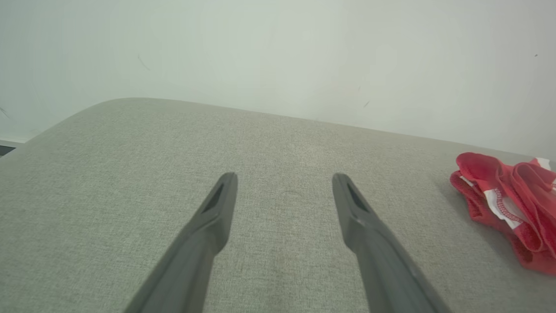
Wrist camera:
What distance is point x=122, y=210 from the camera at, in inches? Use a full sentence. From the viewpoint of this photo, point x=122, y=210 is 8.3 in away.
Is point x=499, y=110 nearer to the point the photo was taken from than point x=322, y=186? no
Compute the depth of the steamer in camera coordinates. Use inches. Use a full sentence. This photo doesn't show any steamer.
